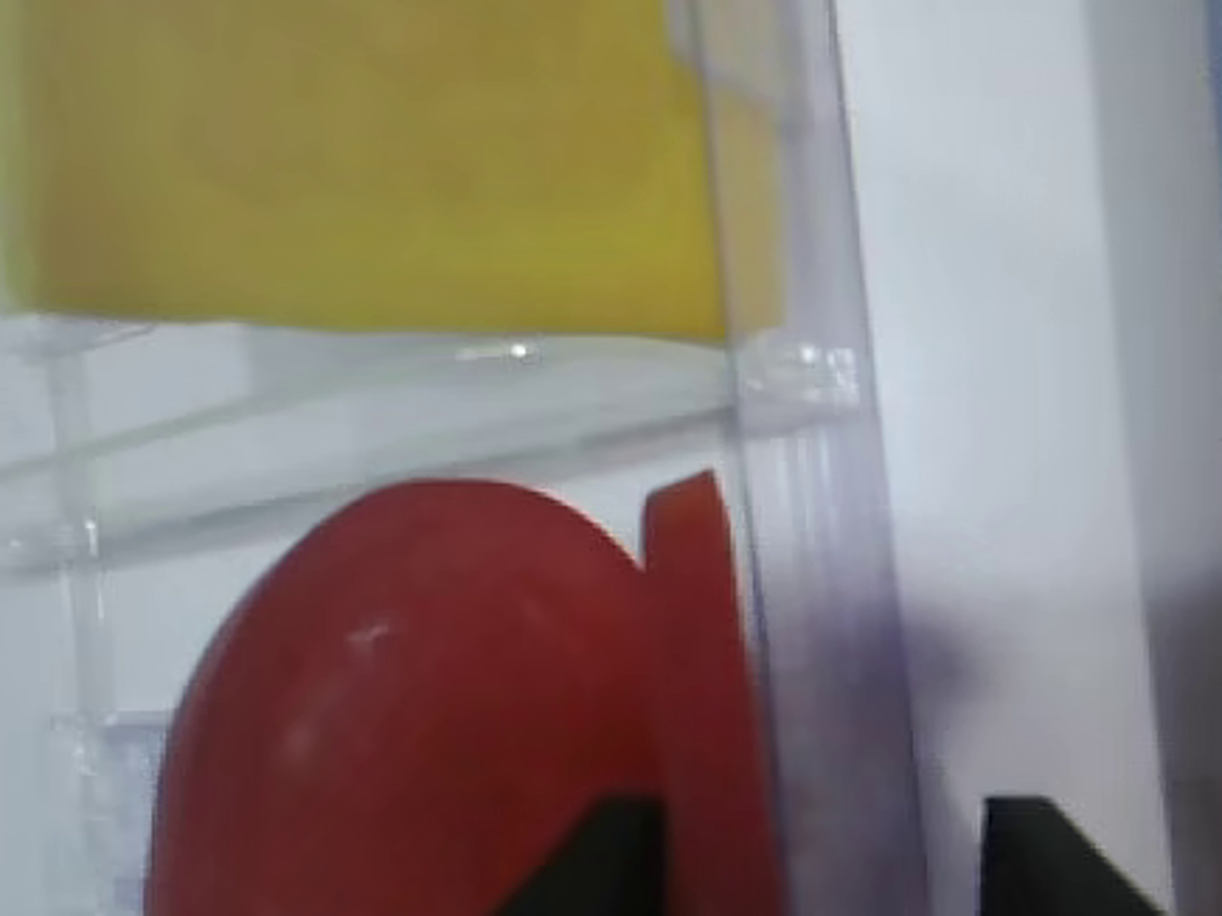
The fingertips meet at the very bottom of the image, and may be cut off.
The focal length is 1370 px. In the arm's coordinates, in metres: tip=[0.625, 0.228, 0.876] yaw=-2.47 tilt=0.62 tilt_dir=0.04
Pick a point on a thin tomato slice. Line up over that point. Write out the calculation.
Thin tomato slice: at (734, 897)
Spot straight below the gripper: (830, 894)
Error right in the image ≈ 0.002 m
Error up in the image ≈ 0.005 m
Image right, in the arm's axes = (cos(yaw), sin(yaw)) = (cos(-2.47), sin(-2.47)) = (-0.783, -0.622)
Image up, in the arm's axes = (-sin(yaw), cos(yaw)) = (0.622, -0.783)
Move = error right × image right + error up × image up = 0.002 × (-0.783, -0.622) + 0.005 × (0.622, -0.783) = (0.002, -0.005) m
Target = tip + move = (0.625, 0.228) + (0.002, -0.005) = (0.627, 0.223) m
Distance to move = √(0.002² + (-0.005)²) = 0.005 m
Already lined up (within 0.02 m)? 0.005 < 0.02, so yes
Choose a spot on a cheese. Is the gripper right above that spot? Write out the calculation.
Cheese: at (341, 136)
Spot straight below the gripper: (830, 894)
Error right in the image ≈ -0.058 m
Error up in the image ≈ 0.074 m
Image right, in the arm's axes = (cos(yaw), sin(yaw)) = (cos(-2.47), sin(-2.47)) = (-0.783, -0.622)
Image up, in the arm's axes = (-sin(yaw), cos(yaw)) = (0.622, -0.783)
Move = error right × image right + error up × image up = -0.058 × (-0.783, -0.622) + 0.074 × (0.622, -0.783) = (0.091, -0.022) m
Target = tip + move = (0.625, 0.228) + (0.091, -0.022) = (0.716, 0.206) m
Distance to move = √(0.091² + (-0.022)²) = 0.094 m
Lined up (within 0.02 m)? 0.094 ≥ 0.02, so no
